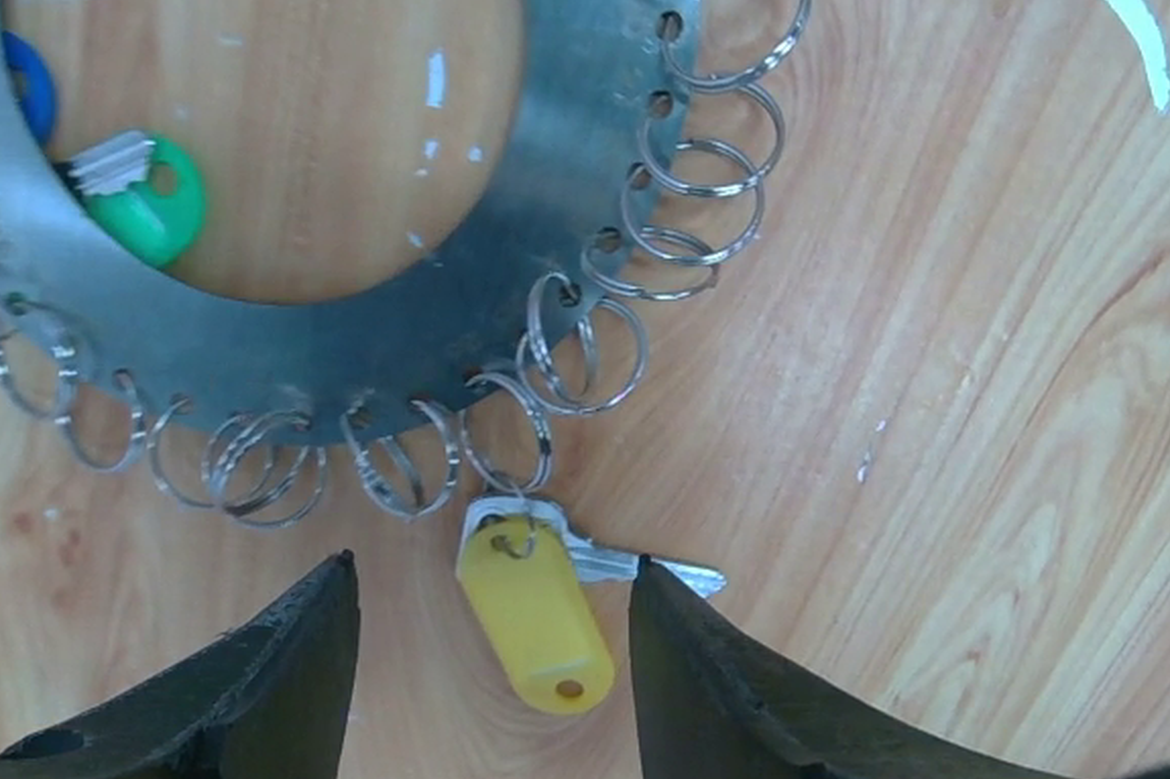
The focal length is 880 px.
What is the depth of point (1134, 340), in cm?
15.2
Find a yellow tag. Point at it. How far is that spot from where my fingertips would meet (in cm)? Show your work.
Where the fingertips would meet: at (493, 575), depth ≈ 14.9 cm
Yellow tag: at (525, 590), depth ≈ 17.4 cm
Ahead = object depth − fingertip depth = 17.4 − 14.9 = 2.5 cm
Right of the fingertips ≈ 0.6 cm
Down from the fingertips ≈ 0.6 cm
Total distance = √(ahead² + right² + down²) = √(2.5² + 0.6² + 0.6²) = 2.6 cm
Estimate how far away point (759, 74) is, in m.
0.14
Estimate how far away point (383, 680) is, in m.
0.20
